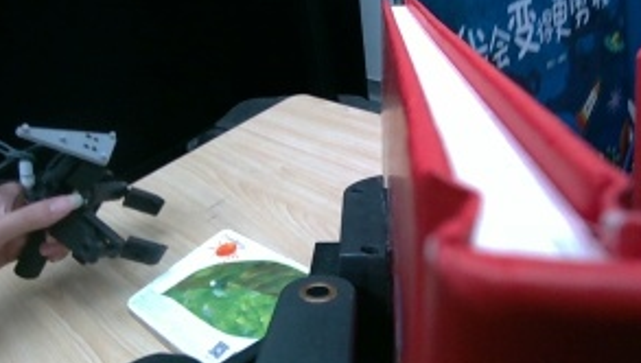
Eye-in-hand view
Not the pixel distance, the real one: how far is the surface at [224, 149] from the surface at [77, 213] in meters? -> about 0.28 m
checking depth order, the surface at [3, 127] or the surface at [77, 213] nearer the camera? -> the surface at [77, 213]
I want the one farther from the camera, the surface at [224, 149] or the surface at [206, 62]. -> the surface at [206, 62]
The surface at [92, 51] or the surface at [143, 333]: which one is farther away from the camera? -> the surface at [92, 51]
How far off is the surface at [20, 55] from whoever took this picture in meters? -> about 1.30 m
